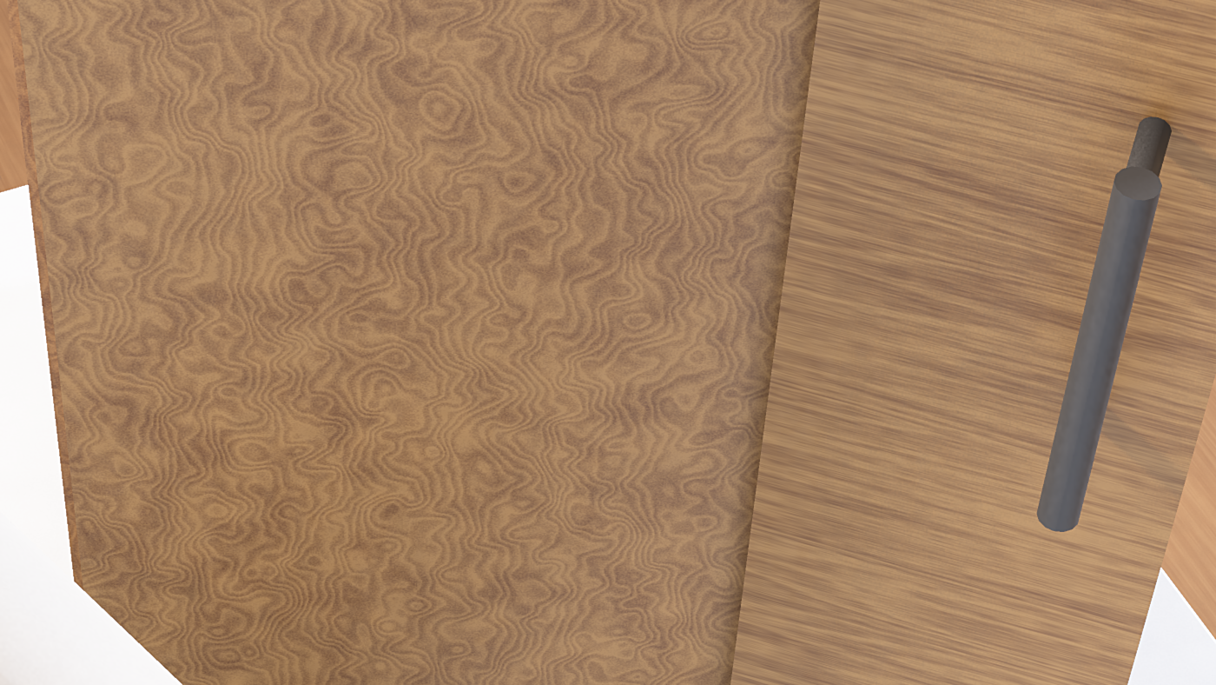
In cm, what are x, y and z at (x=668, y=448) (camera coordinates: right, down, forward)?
(1.7, 2.9, 88.8)

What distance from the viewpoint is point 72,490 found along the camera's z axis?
88.6 cm

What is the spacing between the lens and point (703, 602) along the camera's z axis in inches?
37.02

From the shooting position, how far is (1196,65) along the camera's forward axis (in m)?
0.74

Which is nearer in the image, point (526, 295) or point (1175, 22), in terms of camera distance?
point (1175, 22)

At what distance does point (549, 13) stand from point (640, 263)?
90 mm

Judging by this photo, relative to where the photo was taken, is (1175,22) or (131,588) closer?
(1175,22)

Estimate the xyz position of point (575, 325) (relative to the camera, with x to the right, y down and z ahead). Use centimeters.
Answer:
(-0.9, -0.4, 84.9)

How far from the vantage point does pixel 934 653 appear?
92.1 cm

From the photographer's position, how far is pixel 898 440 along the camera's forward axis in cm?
86.2

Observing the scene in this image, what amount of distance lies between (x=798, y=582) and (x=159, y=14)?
268 mm

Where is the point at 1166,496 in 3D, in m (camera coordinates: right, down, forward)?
(0.147, 0.041, 0.846)

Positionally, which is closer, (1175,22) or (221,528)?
(1175,22)

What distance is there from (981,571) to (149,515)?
0.23 m

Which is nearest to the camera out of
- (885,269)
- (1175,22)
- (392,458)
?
(1175,22)

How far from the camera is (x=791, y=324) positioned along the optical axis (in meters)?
0.84

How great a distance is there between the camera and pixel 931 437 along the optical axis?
0.86 m

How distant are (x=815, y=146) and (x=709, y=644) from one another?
21.3cm

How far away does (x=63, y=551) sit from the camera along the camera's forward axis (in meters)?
1.08

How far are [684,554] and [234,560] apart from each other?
12.9 cm

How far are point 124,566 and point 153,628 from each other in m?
0.03

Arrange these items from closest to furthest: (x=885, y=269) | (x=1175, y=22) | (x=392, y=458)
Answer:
(x=1175, y=22) < (x=885, y=269) < (x=392, y=458)

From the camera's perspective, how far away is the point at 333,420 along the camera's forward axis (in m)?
0.87
